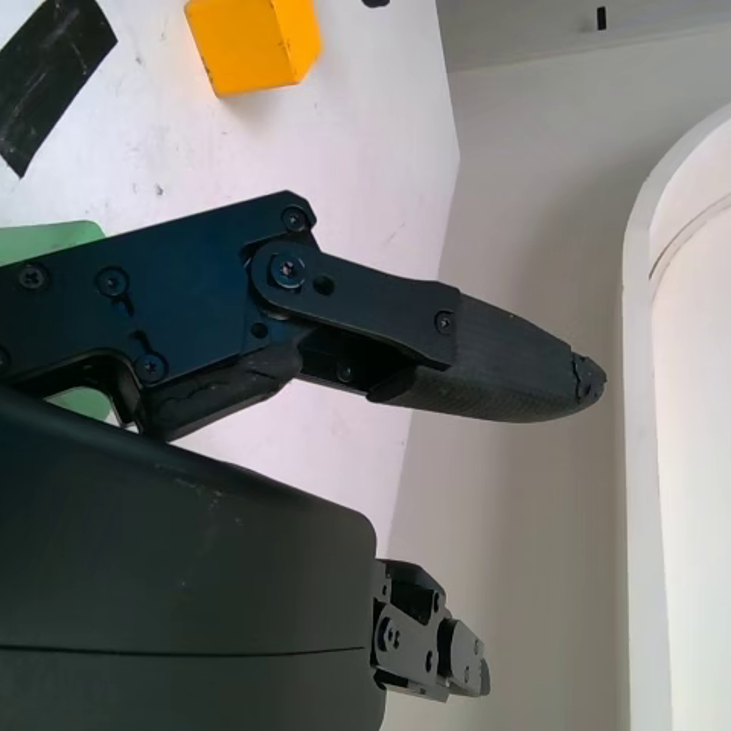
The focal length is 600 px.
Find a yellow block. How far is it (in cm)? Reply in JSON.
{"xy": [253, 43], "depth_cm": 30.3}
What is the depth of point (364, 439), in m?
0.594
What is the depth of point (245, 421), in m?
0.368
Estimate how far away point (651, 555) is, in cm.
70.2
